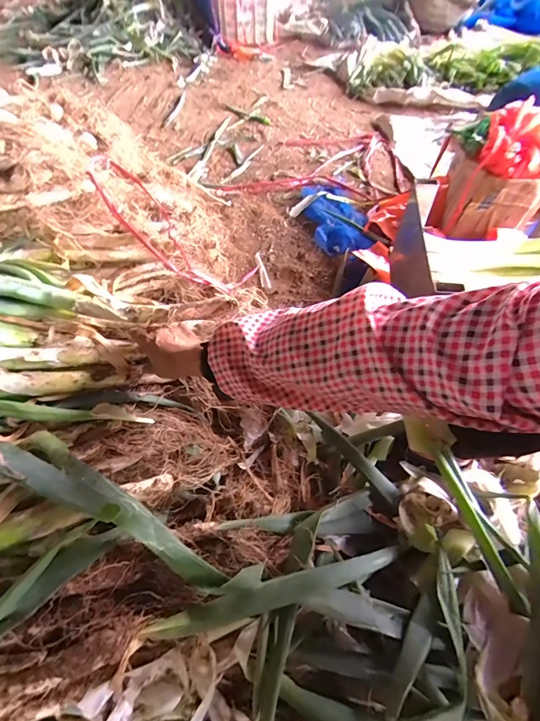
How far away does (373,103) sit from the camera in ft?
5.405

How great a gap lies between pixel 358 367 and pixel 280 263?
791mm

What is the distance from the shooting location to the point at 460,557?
53.4 cm

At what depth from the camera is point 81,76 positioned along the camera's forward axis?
1753 mm

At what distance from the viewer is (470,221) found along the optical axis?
0.935 meters

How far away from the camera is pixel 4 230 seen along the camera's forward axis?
1.833 ft

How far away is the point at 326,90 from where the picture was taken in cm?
172.2

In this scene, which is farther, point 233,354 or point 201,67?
point 201,67

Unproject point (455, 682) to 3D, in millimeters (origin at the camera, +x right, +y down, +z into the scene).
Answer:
(244, 424, 454)

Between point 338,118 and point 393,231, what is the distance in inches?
34.84

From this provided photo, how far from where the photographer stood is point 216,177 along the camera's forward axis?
127.7cm

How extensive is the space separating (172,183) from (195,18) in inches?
71.56

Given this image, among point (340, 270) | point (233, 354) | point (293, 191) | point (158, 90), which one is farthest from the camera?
point (158, 90)

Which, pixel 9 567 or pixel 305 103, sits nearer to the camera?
pixel 9 567

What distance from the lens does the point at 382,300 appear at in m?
0.333

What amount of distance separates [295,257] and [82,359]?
692 mm

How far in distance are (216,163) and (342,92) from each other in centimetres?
91.0

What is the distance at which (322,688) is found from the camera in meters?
0.456

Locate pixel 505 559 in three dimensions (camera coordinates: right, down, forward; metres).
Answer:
(0.374, 0.316, 0.548)

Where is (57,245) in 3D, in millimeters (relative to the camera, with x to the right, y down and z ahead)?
(-369, -200, 599)

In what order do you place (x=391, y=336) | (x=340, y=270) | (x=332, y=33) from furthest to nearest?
(x=332, y=33) > (x=340, y=270) > (x=391, y=336)

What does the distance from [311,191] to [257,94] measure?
0.886 m

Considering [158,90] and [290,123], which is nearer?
[290,123]
